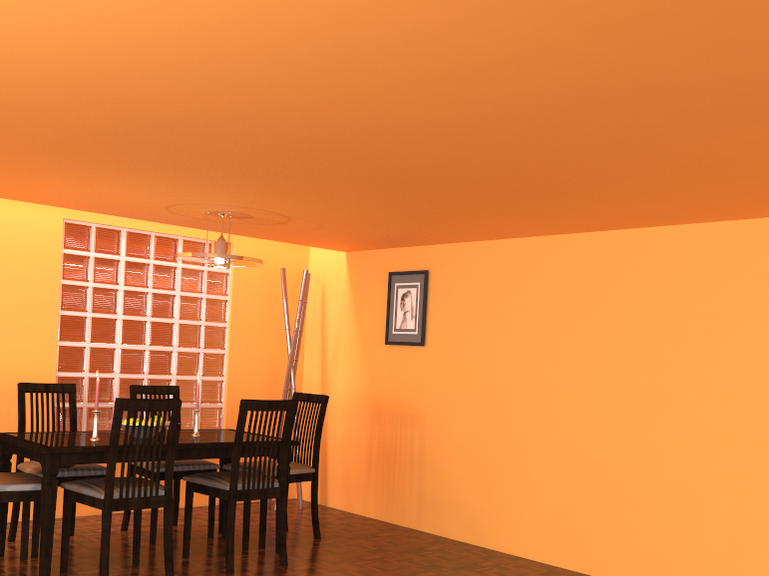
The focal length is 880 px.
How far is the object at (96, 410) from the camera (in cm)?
405.0
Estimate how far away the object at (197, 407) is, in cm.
449.1
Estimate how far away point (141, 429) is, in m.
4.26
